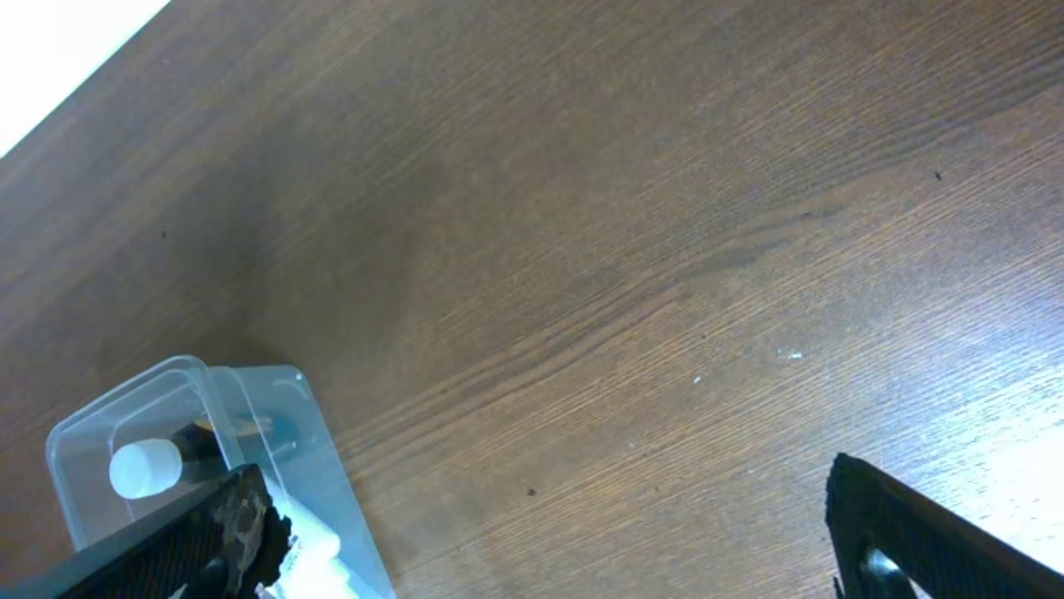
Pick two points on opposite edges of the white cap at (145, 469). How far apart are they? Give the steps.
Actual size ≈ 3.0 cm
Edges: (138, 441), (152, 494)
Size in the image = sqrt((152 - 138)^2 + (494 - 441)^2) = 55 px
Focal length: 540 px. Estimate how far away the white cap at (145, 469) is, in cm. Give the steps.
Distance = focal length * actual size / size in the image = 540 * 3.0 / 55 = 29.5 cm
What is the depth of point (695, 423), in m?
0.324
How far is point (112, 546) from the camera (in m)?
0.065
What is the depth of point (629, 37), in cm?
34.0
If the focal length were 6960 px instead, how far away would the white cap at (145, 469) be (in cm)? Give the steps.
Distance = focal length * actual size / size in the image = 6960 * 3.0 / 55 = 379.6 cm
